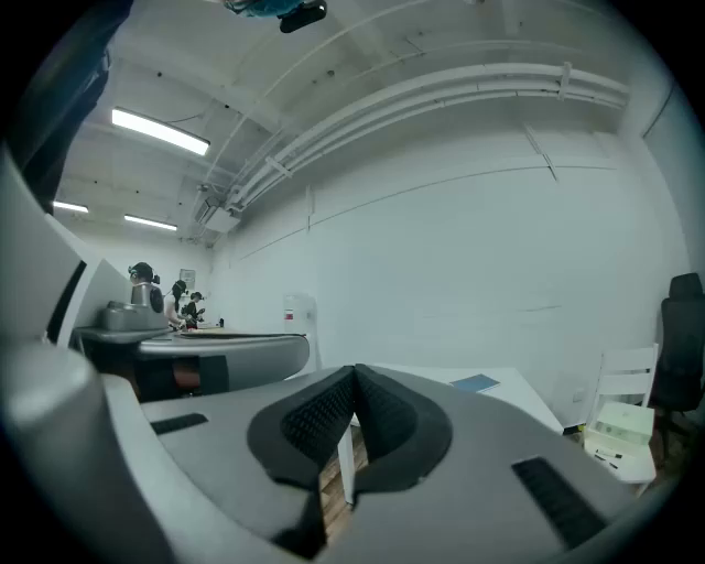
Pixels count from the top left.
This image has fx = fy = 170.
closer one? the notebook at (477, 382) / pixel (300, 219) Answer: the notebook at (477, 382)
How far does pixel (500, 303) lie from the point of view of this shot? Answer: 0.92 meters
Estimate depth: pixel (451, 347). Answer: 1.06 meters
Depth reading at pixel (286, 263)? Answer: 2.07 meters
